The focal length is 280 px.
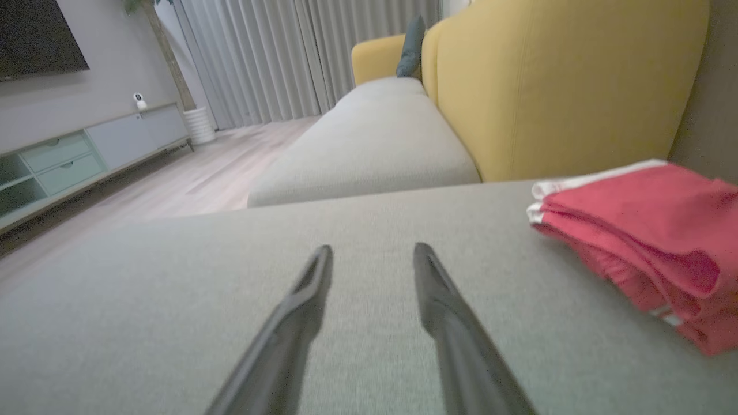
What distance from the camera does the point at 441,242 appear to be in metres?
0.297

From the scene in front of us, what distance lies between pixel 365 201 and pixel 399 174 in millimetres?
213

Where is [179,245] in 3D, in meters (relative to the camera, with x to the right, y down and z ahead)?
(-0.273, 0.022, 0.404)

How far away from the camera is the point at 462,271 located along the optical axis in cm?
25.8

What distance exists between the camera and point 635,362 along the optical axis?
0.172 metres

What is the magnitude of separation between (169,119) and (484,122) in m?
3.121

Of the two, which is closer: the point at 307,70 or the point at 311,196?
the point at 311,196

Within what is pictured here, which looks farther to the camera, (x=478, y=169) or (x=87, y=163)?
(x=87, y=163)

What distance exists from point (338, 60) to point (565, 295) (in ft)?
12.641

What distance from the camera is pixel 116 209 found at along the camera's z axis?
1778 millimetres

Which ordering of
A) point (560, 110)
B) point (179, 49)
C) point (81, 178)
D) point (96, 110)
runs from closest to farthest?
point (560, 110) → point (81, 178) → point (96, 110) → point (179, 49)

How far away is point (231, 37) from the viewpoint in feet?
10.899

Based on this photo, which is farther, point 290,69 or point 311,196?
point 290,69

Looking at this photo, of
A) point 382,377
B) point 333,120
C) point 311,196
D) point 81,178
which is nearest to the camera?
point 382,377

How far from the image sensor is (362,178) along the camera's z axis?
2.057 ft

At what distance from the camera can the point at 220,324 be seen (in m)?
0.253

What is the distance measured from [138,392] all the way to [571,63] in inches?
25.95

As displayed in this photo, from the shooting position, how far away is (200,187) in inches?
73.13

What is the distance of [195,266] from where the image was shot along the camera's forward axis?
34.3 centimetres

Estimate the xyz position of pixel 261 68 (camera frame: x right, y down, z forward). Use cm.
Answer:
(-133.8, -201.3, 347.7)

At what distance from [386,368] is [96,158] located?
2.723 m

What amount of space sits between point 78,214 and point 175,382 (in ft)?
8.089

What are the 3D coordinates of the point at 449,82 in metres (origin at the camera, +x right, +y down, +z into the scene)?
(0.293, -0.544, 1.037)
